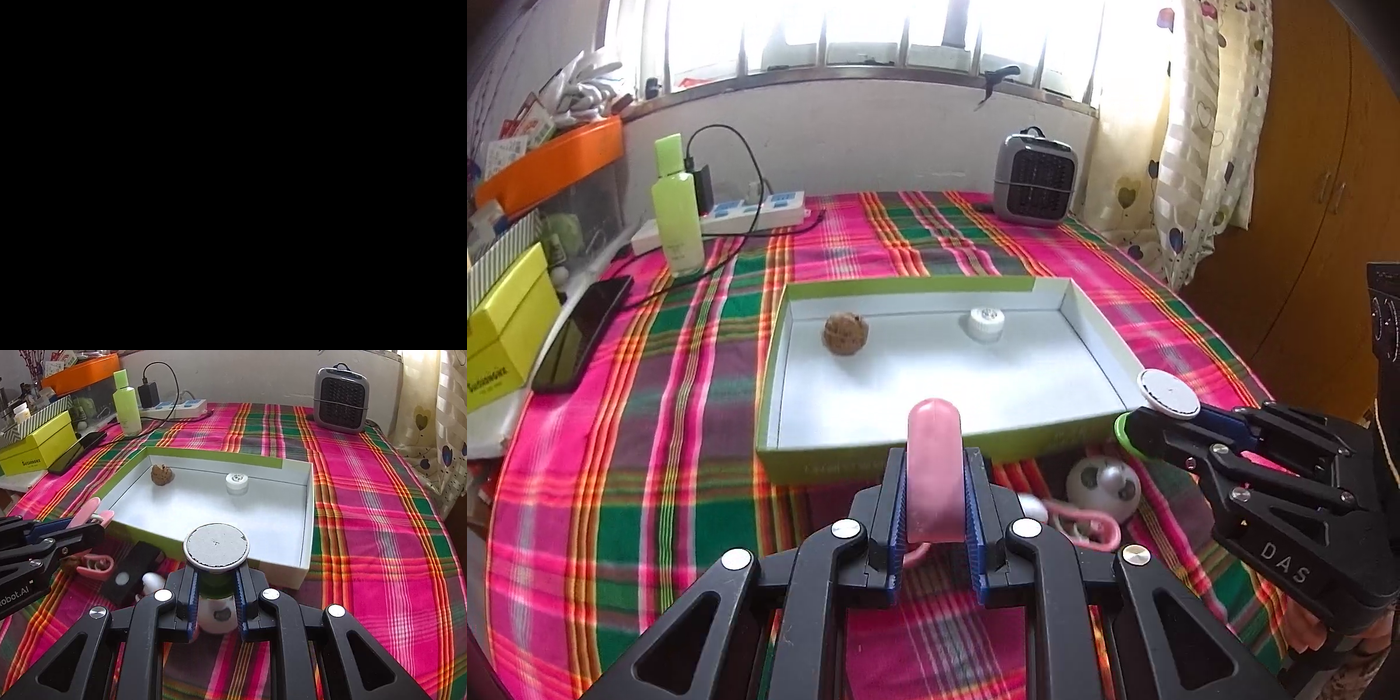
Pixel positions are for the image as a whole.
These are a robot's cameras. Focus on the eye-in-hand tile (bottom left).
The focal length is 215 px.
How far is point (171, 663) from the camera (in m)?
0.13
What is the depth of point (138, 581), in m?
0.16
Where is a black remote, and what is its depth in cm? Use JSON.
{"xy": [129, 573], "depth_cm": 16.9}
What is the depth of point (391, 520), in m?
0.20
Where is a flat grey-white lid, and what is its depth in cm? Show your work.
Position in the image: (216, 546)
Endpoints: (183, 548), (249, 548)
Size in the image = 249 - 183 = 66 px
True size ≈ 3.4 cm
Distance from the camera = focal length * true size / size in the image = 215 * 3.4 / 66 = 11.1 cm
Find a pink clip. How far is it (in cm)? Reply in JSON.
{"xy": [86, 511], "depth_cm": 14.3}
